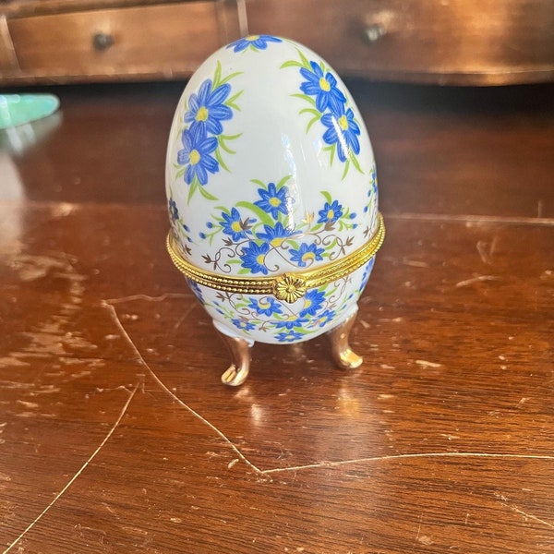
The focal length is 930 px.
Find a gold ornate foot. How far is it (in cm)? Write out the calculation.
Pixel: (236, 360)
Opposite edges: (234, 337), (236, 386)
Apparent size = √((236 - 234)² + (386 - 337)²) = 49 px
Actual size ≈ 1.6 cm
Depth = focal length · actual size / apparent size = 930 · 1.6 / 49 = 30.4 cm
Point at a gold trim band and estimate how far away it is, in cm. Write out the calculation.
Pixel: (281, 282)
Opposite edges: (188, 278), (379, 248)
Apparent size = √((379 - 188)² + (278 - 248)²) = 193 px
Actual size ≈ 5.6 cm
Depth = focal length · actual size / apparent size = 930 · 5.6 / 193 = 27.0 cm
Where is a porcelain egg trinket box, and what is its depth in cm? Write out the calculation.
Pixel: (273, 198)
Opposite edges: (257, 38), (287, 340)
Apparent size = √((287 - 257)² + (340 - 38)²) = 303 px
Actual size ≈ 8.5 cm
Depth = focal length · actual size / apparent size = 930 · 8.5 / 303 = 26.1 cm
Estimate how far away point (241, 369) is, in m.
0.300
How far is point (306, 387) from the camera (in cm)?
29.7
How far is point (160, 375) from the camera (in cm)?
30.7
